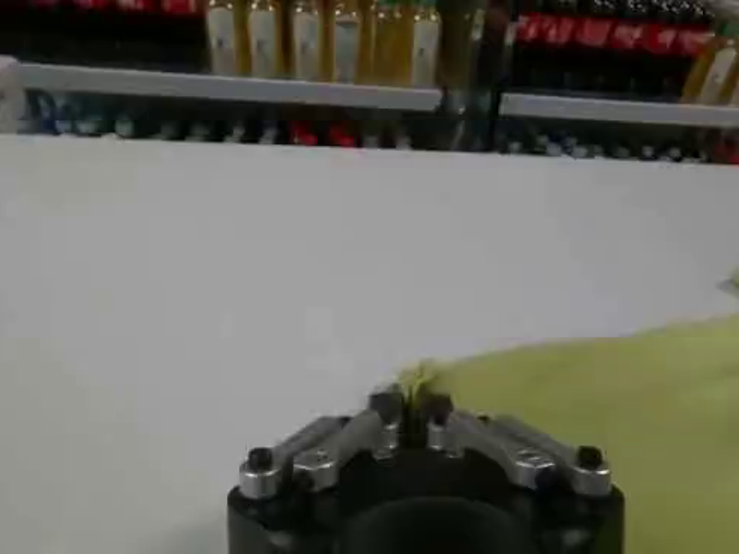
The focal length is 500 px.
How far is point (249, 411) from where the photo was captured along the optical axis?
215 millimetres

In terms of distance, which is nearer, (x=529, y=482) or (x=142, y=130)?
(x=529, y=482)

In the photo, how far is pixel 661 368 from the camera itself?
25.8cm

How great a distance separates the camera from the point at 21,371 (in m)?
0.223

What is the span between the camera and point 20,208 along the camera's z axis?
33.8 cm

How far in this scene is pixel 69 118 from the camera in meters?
1.047

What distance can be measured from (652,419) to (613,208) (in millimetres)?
243

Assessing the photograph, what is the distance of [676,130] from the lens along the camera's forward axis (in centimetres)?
122.8

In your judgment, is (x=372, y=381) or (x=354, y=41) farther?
(x=354, y=41)

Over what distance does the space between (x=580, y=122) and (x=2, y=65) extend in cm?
112.9

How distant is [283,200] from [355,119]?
2.612ft

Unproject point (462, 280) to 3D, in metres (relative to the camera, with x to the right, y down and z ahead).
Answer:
(0.059, 0.003, 0.313)

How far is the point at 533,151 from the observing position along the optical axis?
1144mm

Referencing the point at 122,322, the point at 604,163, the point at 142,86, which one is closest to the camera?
the point at 122,322

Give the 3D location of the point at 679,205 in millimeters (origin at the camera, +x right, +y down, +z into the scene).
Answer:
(280, -64, 441)

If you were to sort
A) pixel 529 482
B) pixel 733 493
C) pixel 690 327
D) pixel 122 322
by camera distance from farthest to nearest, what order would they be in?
pixel 690 327 → pixel 122 322 → pixel 733 493 → pixel 529 482

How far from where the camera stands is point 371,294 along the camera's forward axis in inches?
11.52

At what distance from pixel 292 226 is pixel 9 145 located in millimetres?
268

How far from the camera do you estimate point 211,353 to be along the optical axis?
0.795ft

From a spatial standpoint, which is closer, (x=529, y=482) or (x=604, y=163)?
(x=529, y=482)

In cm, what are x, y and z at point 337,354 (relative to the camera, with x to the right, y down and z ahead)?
(-1.6, 3.9, 24.9)

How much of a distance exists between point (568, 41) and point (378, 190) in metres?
0.757

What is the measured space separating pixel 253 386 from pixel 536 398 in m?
0.133
